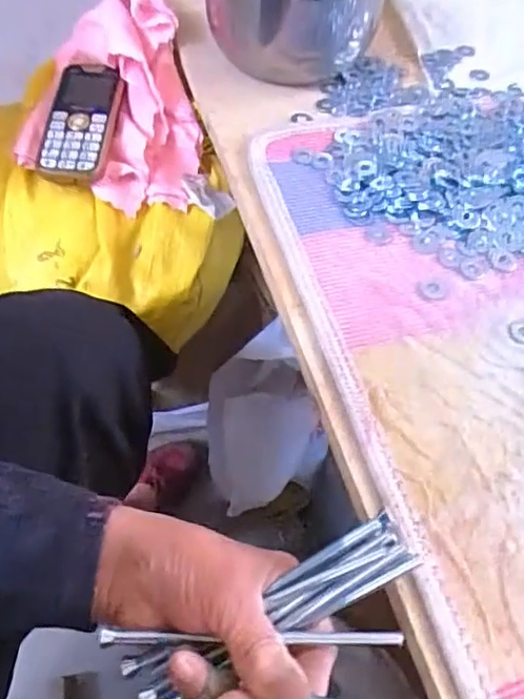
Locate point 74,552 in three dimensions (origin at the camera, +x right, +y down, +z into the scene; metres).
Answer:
(-0.097, 0.105, 0.324)

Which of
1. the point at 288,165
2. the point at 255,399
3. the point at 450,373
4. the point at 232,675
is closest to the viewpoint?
the point at 232,675

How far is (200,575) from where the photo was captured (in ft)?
0.965

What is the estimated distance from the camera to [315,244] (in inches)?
17.65

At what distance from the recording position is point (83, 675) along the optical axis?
73.4 cm

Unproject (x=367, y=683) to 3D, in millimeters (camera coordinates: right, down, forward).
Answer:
(102, 323, 594)

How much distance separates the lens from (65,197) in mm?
544

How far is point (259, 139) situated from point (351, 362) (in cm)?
21.9

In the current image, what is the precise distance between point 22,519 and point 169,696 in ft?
0.380

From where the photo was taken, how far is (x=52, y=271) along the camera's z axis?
1.742 feet

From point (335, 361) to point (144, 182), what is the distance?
0.277 m

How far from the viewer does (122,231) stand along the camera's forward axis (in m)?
0.553

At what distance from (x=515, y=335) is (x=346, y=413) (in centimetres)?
13.4

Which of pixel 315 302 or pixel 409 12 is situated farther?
pixel 409 12

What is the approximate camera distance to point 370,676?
0.605m

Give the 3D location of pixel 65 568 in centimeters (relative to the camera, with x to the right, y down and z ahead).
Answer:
(-10.1, 11.3, 32.5)

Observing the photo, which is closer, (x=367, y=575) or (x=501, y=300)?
(x=367, y=575)

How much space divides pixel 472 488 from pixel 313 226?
21.7cm

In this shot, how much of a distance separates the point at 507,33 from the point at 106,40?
0.533 m

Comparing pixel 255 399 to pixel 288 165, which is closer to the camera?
pixel 288 165

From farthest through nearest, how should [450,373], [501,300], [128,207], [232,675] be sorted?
1. [128,207]
2. [501,300]
3. [450,373]
4. [232,675]

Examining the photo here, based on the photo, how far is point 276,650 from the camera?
0.281 m

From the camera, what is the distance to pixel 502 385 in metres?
0.393
